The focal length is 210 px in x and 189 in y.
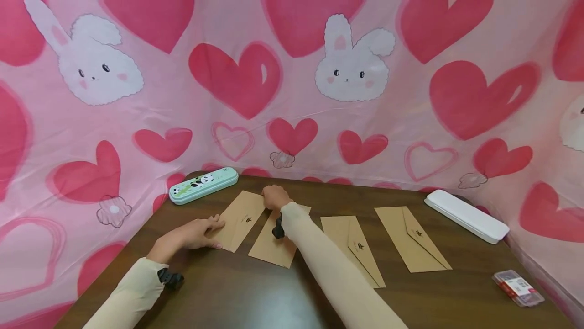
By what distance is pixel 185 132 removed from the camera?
0.639 meters

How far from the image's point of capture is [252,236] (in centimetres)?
57.5

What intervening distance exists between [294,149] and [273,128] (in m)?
0.105

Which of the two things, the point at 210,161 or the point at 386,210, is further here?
the point at 210,161

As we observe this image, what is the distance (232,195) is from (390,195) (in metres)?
0.541

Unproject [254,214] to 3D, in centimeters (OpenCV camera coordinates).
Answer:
(-11.4, 17.0, 63.7)

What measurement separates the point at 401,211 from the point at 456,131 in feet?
0.983

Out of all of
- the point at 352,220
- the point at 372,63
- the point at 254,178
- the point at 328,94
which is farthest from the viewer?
the point at 254,178

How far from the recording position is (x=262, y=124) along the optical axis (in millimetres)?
643

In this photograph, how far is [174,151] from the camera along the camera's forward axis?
66.2cm

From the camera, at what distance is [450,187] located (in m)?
0.711

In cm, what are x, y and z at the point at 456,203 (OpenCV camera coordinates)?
(50.8, 13.7, 65.8)

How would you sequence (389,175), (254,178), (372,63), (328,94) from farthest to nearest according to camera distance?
1. (254,178)
2. (389,175)
3. (328,94)
4. (372,63)

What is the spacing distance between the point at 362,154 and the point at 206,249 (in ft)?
1.755

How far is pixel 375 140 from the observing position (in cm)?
63.7

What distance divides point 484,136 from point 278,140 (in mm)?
593

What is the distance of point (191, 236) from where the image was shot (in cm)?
46.4

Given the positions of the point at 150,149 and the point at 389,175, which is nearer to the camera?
the point at 150,149

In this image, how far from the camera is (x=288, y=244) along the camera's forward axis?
547 millimetres

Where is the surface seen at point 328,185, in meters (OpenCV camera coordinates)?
(0.130, 0.089, 0.761)

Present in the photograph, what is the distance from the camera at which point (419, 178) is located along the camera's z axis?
2.304 ft

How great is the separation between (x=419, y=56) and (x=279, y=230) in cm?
56.1

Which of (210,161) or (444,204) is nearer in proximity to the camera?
(444,204)
